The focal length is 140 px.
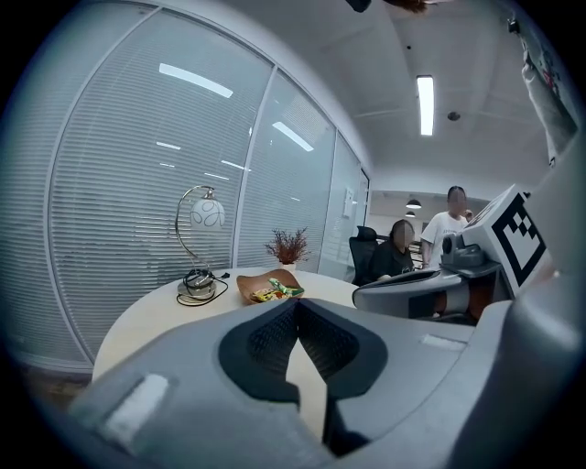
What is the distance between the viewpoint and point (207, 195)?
1.478 feet

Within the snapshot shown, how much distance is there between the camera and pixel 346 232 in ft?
7.258

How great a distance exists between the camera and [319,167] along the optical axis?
1374mm

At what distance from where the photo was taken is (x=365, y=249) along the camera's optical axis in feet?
4.806

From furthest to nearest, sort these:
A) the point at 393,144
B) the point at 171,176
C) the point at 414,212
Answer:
the point at 414,212 > the point at 393,144 > the point at 171,176

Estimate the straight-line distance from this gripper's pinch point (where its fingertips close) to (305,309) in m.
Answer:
0.016

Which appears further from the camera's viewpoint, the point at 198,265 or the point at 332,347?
the point at 198,265

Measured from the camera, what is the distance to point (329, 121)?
1.420 meters

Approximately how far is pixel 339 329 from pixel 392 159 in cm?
415.8

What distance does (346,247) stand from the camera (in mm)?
2339

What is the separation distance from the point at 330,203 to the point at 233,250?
126.9 cm

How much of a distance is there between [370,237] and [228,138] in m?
1.653

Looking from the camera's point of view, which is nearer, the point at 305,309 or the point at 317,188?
the point at 305,309

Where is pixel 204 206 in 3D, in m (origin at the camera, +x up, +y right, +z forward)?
(0.088, -0.301, 0.413)

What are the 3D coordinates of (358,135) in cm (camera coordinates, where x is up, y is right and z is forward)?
(187.5, 122.8, 219.4)

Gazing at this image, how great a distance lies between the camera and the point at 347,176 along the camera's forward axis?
196.2 cm

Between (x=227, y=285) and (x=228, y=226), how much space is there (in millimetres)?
387

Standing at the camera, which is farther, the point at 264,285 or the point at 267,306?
the point at 264,285

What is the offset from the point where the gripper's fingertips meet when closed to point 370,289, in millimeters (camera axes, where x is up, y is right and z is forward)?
(-4, 69, 14)

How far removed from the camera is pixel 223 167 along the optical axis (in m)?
0.713

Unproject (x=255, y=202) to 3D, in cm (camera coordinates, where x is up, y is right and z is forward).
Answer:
(20.1, -25.9, 90.2)

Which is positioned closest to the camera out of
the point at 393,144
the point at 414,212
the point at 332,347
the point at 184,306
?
the point at 332,347

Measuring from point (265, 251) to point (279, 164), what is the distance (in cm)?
67.4

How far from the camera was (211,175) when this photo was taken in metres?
0.674

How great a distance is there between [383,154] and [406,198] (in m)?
1.449

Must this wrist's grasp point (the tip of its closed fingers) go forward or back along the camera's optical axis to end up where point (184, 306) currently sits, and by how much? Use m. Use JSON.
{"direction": "forward", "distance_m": 0.231}

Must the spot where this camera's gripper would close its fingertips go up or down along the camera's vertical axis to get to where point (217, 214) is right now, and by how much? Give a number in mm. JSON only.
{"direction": "up", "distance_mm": 115}
